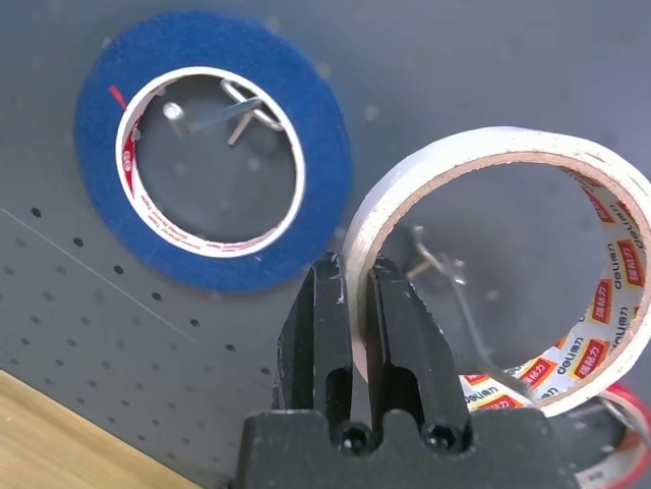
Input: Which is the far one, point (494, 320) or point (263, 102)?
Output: point (494, 320)
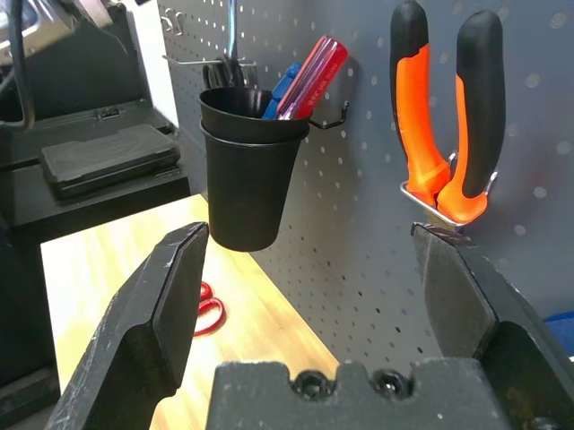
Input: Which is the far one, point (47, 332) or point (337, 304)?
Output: point (47, 332)
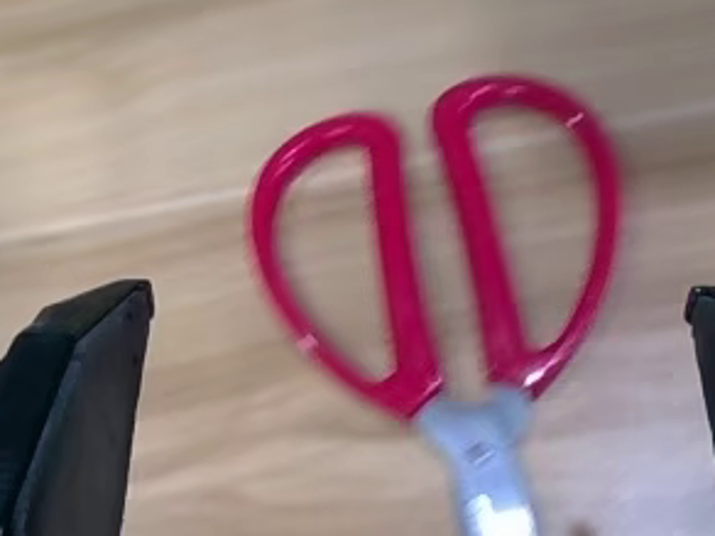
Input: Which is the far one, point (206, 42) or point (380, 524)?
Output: point (206, 42)
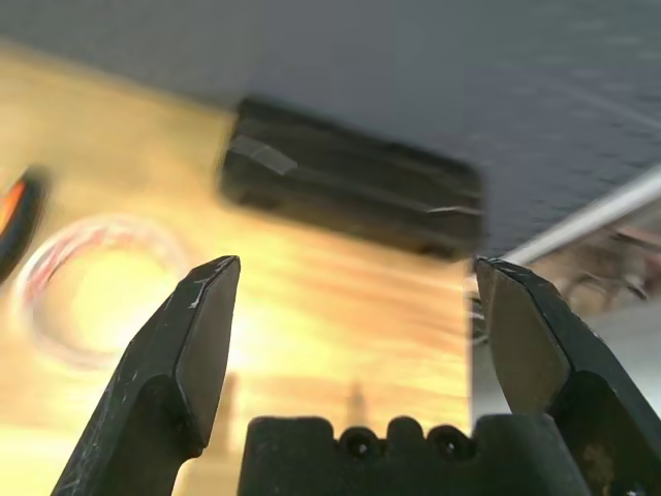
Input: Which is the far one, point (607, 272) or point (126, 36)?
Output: point (607, 272)
